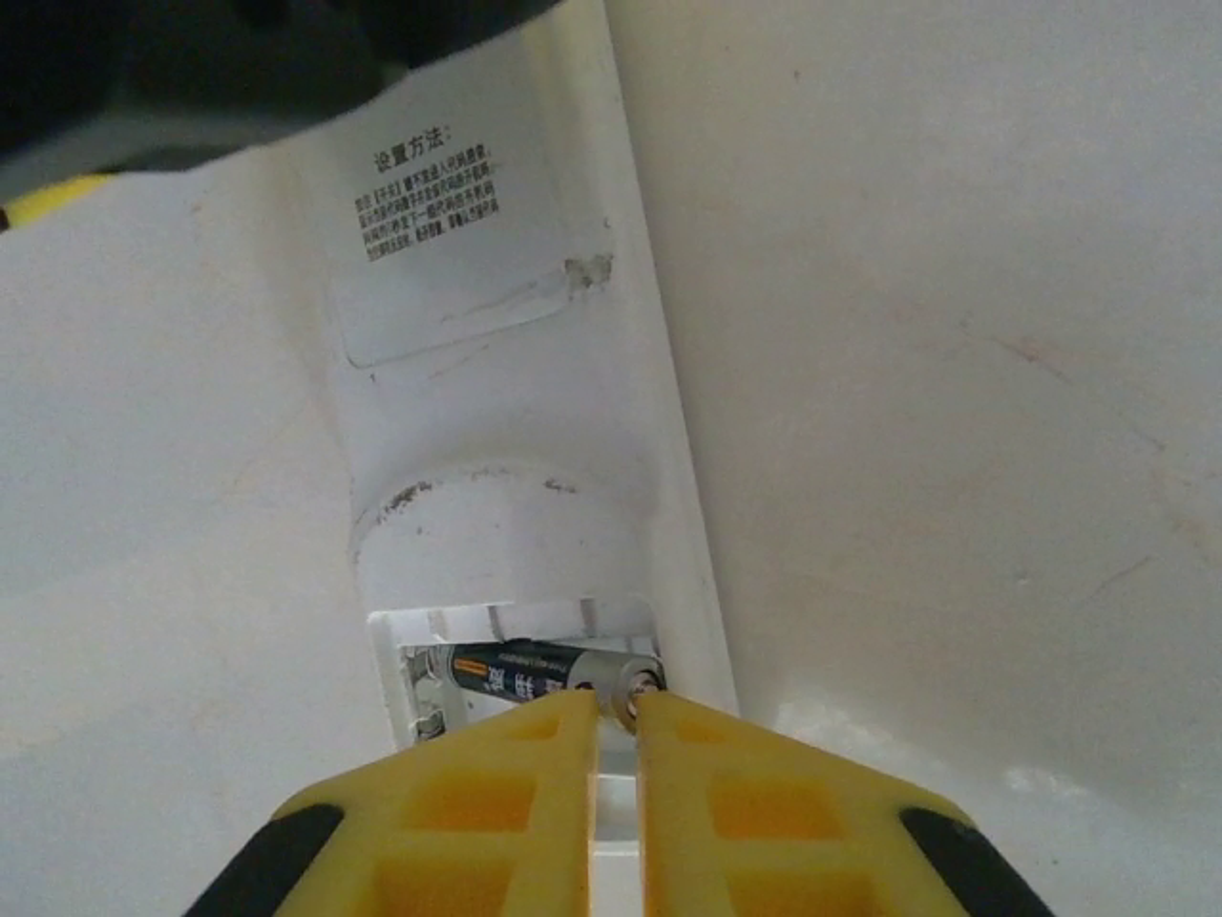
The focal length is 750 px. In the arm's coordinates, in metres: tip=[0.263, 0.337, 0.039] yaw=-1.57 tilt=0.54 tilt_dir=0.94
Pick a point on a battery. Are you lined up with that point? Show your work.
Battery: at (533, 669)
Going straight down, the gripper lands at: (634, 709)
Gap right in the picture ≈ -0.017 m
Gap up in the picture ≈ 0.001 m
Picture right, in the arm's axes = (cos(yaw), sin(yaw)) = (cos(-1.57), sin(-1.57)) = (0.001, -1.000)
Picture up, in the arm's axes = (-sin(yaw), cos(yaw)) = (1.000, 0.001)
Move = gap right × picture right + gap up × picture up = -0.017 × (0.001, -1.000) + 0.001 × (1.000, 0.001) = (0.001, 0.017) m
Goal = tip + move = (0.263, 0.337) + (0.001, 0.017) = (0.264, 0.354) m
Length of the move = √(0.001² + 0.017²) = 0.017 m
Lined up (within 0.02 m)? 0.017 < 0.02, so yes
